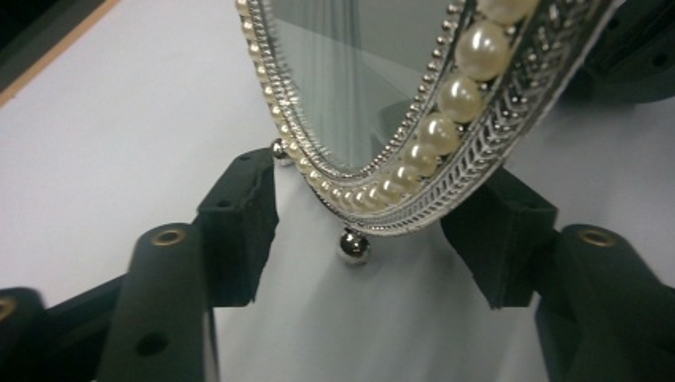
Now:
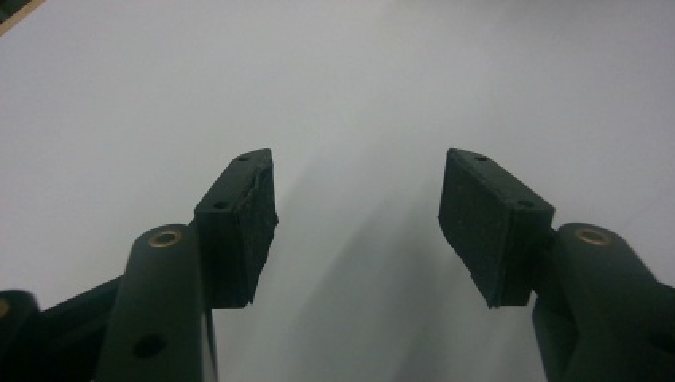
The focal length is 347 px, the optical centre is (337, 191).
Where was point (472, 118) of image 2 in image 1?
out of view
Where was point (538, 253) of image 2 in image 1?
on the gripper
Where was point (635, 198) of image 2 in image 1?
out of view
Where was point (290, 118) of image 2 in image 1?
out of view
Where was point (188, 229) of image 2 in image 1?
on the gripper
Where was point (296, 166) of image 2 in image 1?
out of view
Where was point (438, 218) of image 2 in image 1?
on the gripper
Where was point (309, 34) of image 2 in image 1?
hidden
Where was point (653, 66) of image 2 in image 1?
out of view
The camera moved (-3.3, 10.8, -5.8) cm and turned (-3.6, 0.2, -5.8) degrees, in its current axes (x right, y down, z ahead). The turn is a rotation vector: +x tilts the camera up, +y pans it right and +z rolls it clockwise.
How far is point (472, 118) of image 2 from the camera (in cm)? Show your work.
Match in image 1: out of view, so can't triangulate
Depth ~ 14.1 cm
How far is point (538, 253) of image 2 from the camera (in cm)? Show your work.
Match in image 1: it moves with the camera, so can't triangulate
Depth ~ 7.6 cm
